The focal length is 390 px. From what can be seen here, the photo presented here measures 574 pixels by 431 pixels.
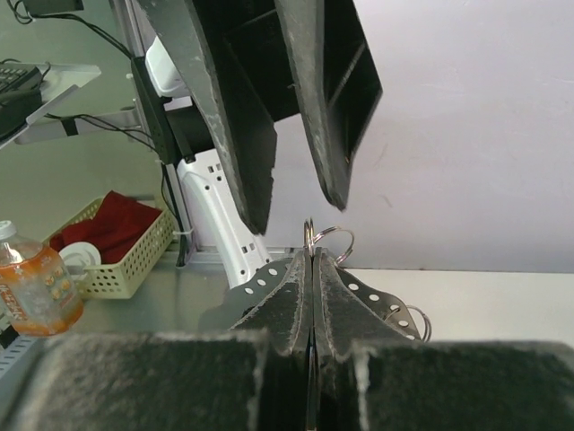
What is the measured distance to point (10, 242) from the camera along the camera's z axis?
1.994ft

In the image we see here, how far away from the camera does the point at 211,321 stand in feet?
2.18

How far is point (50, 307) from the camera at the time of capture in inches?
25.04

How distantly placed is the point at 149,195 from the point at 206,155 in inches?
20.88

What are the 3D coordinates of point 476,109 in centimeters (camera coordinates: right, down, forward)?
(31.6, -17.5, 61.8)

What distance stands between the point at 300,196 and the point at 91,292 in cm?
42.3

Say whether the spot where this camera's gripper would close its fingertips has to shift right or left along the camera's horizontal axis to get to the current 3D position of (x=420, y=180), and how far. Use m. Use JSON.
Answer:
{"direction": "right", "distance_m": 0.237}

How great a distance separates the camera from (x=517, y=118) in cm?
61.2

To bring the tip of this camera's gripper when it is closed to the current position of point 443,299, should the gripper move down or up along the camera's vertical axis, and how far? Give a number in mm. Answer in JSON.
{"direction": "down", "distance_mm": 128}

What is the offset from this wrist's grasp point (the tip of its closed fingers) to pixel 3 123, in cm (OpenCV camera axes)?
(-34.4, -12.6, 33.1)

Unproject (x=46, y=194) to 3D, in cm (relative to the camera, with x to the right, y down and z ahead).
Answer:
(-61.2, -5.4, 102.8)

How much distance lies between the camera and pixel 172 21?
145 mm

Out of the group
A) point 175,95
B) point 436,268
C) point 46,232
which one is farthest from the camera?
point 46,232

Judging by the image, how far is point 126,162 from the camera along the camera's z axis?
92.6 cm

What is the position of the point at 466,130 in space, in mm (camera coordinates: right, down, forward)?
(308, -145, 638)

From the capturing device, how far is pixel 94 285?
2.371 feet

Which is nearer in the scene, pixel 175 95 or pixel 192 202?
pixel 175 95

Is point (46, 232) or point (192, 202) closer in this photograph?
point (192, 202)

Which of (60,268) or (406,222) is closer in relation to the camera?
(60,268)

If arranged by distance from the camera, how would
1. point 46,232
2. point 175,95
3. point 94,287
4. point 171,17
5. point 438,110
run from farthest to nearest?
point 46,232, point 94,287, point 438,110, point 175,95, point 171,17

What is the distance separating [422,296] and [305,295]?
0.62 m

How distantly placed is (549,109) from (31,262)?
84.6cm

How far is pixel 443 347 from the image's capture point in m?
0.03

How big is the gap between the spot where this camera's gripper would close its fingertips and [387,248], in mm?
667

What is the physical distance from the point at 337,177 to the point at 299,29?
0.169ft

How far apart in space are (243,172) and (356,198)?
0.62 meters

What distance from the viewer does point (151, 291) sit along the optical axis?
753 mm
